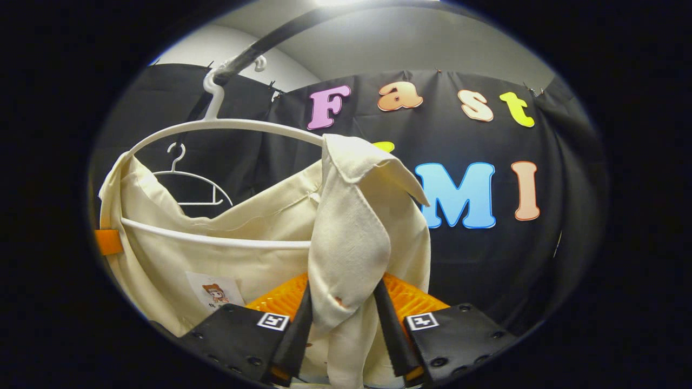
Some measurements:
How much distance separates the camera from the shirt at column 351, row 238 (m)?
0.079 m
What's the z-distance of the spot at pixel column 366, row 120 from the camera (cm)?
74.1 cm
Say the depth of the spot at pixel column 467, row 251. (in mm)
540 mm
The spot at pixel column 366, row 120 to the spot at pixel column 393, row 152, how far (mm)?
235 mm
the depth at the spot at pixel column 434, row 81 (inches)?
24.5 in
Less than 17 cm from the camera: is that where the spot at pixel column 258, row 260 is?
yes
